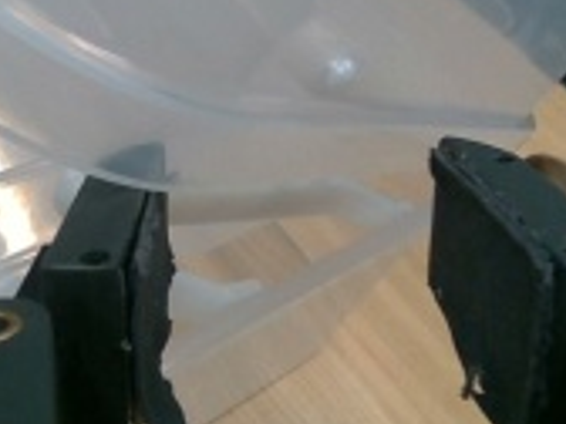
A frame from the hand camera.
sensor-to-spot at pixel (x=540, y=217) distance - 3 in.
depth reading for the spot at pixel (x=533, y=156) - 16 in.
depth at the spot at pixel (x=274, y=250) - 12 in.
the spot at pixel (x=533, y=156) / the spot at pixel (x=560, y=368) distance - 14 in.
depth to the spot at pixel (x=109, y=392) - 3 in.
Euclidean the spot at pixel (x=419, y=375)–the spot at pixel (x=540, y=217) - 9 in.
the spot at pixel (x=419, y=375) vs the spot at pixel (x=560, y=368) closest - The spot at pixel (x=560, y=368).
